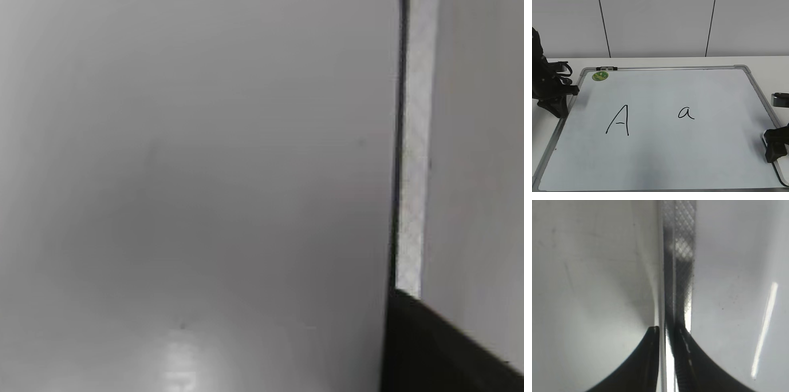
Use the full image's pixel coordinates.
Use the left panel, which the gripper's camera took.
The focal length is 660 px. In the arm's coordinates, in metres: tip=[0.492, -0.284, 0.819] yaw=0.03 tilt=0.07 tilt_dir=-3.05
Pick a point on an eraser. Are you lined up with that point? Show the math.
Eraser: pixel (174, 169)
Where the gripper would land: (170, 335)
Error right in the picture ≈ 0.001 m
Error up in the picture ≈ 0.040 m
Picture right, in the arm's axes = (cos(yaw), sin(yaw)) = (cos(0.03), sin(0.03)) = (1.000, 0.030)
Picture up, in the arm's axes = (-sin(yaw), cos(yaw)) = (-0.030, 1.000)
Move = error right · picture right + error up · picture up = 0.001 · (1.000, 0.030) + 0.040 · (-0.030, 1.000) = (0.000, 0.040) m
Goal = tip + move = (0.492, -0.284) + (0.000, 0.040) = (0.492, -0.244) m
Distance to move = √(0.000² + 0.040²) = 0.040 m
Lined up (within 0.02 m)? 0.040 ≥ 0.02, so no
